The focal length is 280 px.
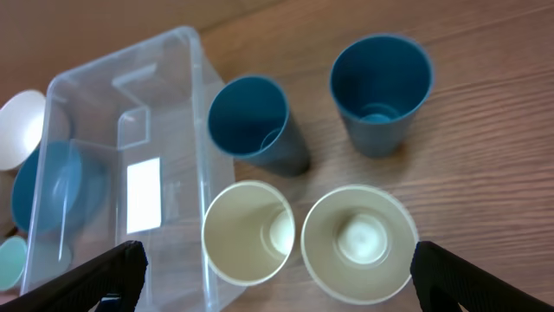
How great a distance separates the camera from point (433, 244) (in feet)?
0.283

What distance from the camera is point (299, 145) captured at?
0.349m

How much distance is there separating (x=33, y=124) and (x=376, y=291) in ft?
2.517

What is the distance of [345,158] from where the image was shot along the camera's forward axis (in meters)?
0.411

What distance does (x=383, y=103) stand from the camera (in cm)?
37.5

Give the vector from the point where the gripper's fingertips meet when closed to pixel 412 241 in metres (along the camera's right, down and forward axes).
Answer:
(0.107, 0.032, 0.121)

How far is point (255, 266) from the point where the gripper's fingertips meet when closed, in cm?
21.5

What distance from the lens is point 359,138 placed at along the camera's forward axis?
316 millimetres

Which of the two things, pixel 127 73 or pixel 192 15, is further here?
pixel 192 15

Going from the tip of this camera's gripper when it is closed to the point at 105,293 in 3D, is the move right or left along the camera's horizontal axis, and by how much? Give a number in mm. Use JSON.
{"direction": "left", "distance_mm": 46}

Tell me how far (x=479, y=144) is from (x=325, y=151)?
0.659 feet

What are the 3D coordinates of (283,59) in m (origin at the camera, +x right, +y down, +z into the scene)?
(0.016, -0.166, 0.488)

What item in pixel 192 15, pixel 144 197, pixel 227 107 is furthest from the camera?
pixel 192 15

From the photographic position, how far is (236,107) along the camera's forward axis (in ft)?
1.081

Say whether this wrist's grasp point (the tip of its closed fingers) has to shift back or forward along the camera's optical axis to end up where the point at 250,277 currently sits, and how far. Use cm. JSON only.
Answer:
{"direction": "forward", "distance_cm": 15.9}

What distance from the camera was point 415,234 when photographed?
0.695ft

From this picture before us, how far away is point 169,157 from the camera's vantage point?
0.504 meters

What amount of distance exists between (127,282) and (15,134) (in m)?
0.754

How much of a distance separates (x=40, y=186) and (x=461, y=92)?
612mm

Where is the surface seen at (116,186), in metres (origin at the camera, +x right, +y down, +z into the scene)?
(-0.298, 0.060, 0.526)

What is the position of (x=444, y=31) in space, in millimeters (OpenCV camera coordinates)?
(253, -183, 415)

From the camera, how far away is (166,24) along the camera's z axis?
1.784 ft

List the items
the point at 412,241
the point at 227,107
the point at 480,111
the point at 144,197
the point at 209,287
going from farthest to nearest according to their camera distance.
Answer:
1. the point at 144,197
2. the point at 480,111
3. the point at 227,107
4. the point at 209,287
5. the point at 412,241

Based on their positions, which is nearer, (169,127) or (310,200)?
(310,200)

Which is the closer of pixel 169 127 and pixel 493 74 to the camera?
pixel 493 74

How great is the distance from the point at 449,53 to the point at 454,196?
0.680 ft

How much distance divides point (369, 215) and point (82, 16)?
0.593 meters
